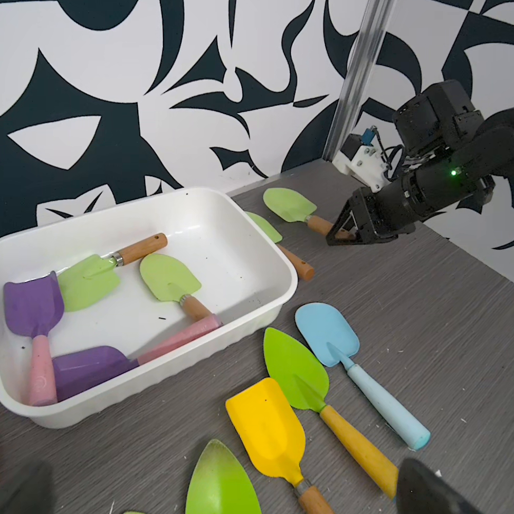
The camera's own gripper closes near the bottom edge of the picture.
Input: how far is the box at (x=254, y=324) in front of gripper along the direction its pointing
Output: 0.300 m
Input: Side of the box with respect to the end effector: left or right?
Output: Right
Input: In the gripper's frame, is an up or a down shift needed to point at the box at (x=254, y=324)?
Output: Down
